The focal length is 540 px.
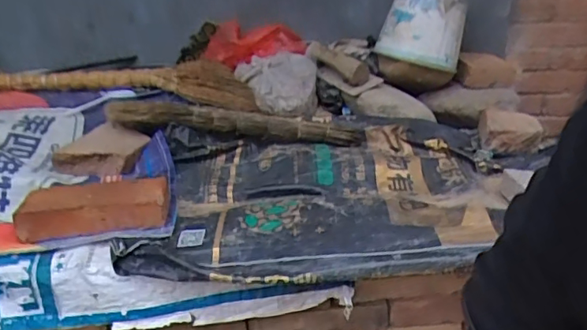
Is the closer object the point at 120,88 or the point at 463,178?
the point at 463,178

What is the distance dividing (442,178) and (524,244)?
65.2 cm

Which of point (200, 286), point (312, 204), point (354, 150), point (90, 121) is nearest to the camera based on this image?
point (200, 286)

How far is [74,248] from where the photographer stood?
2.955 ft

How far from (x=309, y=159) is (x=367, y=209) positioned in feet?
0.73

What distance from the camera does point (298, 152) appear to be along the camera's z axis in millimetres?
1132

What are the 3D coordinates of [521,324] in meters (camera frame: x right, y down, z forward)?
(0.183, 0.128, 0.437)

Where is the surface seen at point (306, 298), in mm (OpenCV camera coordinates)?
(21, 213, 872)

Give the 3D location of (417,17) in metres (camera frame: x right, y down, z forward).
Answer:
(0.289, -0.342, 1.263)

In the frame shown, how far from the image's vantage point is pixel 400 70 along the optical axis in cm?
132.2

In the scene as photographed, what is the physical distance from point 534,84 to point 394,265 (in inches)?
36.82

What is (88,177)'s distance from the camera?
1.07 m

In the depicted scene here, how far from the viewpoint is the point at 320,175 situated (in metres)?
1.06

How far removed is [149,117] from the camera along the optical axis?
44.36 inches

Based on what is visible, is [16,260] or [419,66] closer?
[16,260]

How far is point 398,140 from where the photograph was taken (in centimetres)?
116.5

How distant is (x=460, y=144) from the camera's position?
45.16 inches

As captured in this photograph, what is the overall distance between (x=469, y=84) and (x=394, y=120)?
256 millimetres

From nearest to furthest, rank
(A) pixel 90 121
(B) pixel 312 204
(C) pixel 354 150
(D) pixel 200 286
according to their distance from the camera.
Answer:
(D) pixel 200 286, (B) pixel 312 204, (C) pixel 354 150, (A) pixel 90 121

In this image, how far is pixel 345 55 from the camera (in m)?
1.39

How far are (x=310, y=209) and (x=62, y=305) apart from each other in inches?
17.08

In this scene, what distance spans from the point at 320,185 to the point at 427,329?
1.045 ft

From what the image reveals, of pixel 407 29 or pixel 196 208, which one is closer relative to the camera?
pixel 196 208
